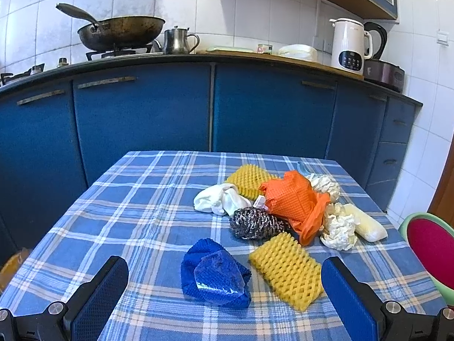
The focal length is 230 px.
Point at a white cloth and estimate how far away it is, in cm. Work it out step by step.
Pixel: (218, 199)
Opposite edges: (200, 211), (237, 192)
Span in the image = sqrt((237 - 200)^2 + (211 - 192)^2) = 42 px
Actual span: about 6.2 cm
Distance from the camera = focal length * actual span / span in the image = 230 * 6.2 / 42 = 34.0 cm
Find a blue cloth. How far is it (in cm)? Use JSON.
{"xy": [203, 246], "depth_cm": 24.1}
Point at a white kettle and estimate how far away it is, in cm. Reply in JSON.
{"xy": [348, 56], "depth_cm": 80.1}
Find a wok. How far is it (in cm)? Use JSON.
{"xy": [118, 33], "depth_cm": 53.2}
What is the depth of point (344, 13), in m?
1.02
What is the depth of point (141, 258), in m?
0.25
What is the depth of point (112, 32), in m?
0.52
